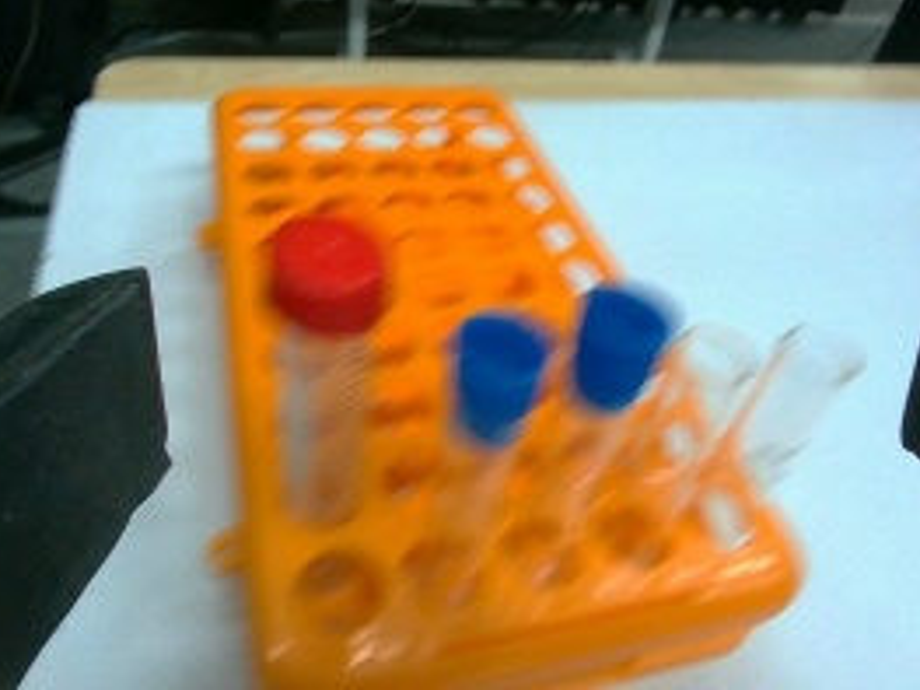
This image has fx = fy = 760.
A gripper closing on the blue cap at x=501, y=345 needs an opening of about 1.3 centimeters.
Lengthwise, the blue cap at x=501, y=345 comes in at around 2.2 centimeters.
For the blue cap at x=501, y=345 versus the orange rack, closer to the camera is the blue cap.
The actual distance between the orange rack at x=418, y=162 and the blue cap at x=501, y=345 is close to 17.2 centimeters.
